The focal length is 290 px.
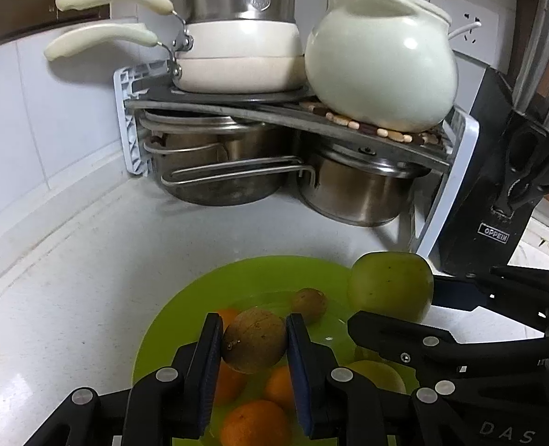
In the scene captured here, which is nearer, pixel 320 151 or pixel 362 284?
pixel 362 284

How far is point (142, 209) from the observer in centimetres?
33.3

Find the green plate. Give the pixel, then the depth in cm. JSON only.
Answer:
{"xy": [182, 323], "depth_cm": 19.6}

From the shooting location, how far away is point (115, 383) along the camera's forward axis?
16.1 centimetres

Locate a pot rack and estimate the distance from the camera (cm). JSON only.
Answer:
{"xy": [449, 180], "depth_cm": 21.3}

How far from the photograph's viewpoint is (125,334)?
0.647 ft

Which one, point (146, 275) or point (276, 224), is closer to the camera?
point (146, 275)

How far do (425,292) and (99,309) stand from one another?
0.253 metres

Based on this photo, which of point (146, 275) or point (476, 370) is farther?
point (146, 275)

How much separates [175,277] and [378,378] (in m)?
0.196

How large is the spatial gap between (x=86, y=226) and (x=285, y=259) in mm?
248

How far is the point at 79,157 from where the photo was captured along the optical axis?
1.018 feet

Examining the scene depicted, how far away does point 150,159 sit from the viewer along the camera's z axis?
0.388 metres

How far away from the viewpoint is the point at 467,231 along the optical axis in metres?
0.256

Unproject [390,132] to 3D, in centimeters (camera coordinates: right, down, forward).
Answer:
(10.6, -8.3, 23.5)

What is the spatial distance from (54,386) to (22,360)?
4.9 cm

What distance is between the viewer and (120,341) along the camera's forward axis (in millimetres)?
191

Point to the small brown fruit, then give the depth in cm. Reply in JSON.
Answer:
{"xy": [255, 341], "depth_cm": 10.0}

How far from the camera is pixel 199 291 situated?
220 mm

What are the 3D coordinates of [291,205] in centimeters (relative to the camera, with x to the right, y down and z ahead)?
(2.2, -2.2, 36.4)
